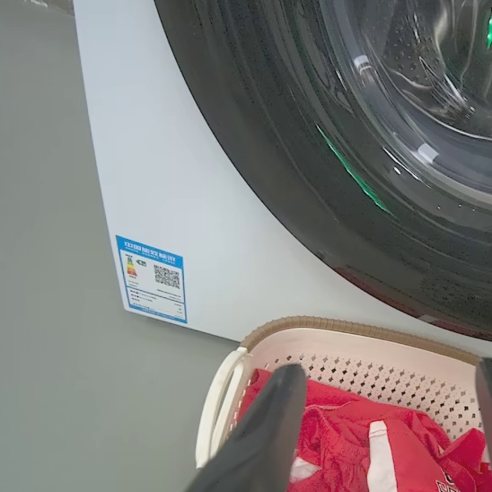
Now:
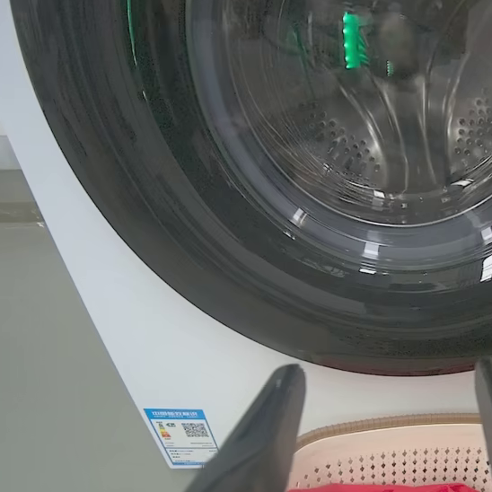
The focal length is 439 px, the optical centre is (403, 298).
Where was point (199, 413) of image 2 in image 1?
[178, 260]
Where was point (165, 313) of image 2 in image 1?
[180, 136]
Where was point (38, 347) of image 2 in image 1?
out of view
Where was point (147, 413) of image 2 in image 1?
[118, 241]
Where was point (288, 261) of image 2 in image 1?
[346, 124]
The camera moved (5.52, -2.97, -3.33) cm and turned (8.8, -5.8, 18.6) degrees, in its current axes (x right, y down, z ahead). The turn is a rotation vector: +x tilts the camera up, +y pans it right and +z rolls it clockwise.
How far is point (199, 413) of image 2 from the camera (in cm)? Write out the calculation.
Match in image 1: (178, 260)
Lens distortion: small
With the camera's turn undone = (178, 260) rotated by (-8.8, 5.8, -18.6) degrees = (239, 391)
Shift in x = 239 - 199 = 40 px
Pixels from centre = 239 - 403 = -164 px
Depth = (focal length · move right - pixels from centre · move ahead) / shift = (439 · 5.52 - (-164) · (-3.33)) / 40 = (2423.28 - 546.12) / 40 = 1877.16 / 40 = 46.9 cm
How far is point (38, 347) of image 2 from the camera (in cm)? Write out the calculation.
Match in image 1: out of view, so can't triangulate
Depth by eye ≈ 65.6 cm
